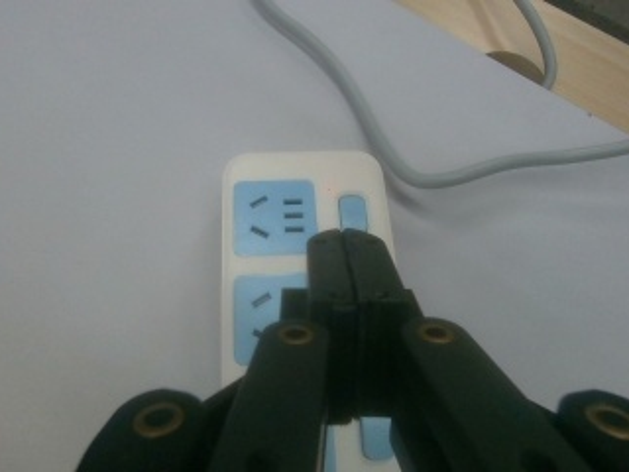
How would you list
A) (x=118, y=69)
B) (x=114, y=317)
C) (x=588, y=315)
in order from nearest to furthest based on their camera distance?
(x=114, y=317) → (x=588, y=315) → (x=118, y=69)

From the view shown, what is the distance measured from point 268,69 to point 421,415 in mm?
222

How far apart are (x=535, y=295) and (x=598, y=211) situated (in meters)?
0.065

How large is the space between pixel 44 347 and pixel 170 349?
5.3 cm

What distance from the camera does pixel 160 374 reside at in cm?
18.0

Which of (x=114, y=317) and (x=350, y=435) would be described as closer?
(x=350, y=435)

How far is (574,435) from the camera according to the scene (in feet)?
0.182

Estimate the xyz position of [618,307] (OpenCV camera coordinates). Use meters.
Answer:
(0.148, 0.035, 0.211)

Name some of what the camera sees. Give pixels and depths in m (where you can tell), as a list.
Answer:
- power strip (276, 172): 0.188 m
- small blue switch (352, 211): 0.184 m
- grey cable (437, 179)

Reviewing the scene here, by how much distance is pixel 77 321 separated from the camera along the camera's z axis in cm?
18.5

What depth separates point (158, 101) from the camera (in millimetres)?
231

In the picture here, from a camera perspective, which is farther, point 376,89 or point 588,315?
point 376,89

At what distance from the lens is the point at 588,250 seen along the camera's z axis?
0.221m

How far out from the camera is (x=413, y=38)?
0.867ft

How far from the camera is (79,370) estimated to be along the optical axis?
0.178m

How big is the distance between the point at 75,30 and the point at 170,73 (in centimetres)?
6.4

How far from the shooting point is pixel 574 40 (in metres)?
0.310

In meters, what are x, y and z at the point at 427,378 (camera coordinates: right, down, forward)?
(0.017, 0.021, 0.063)
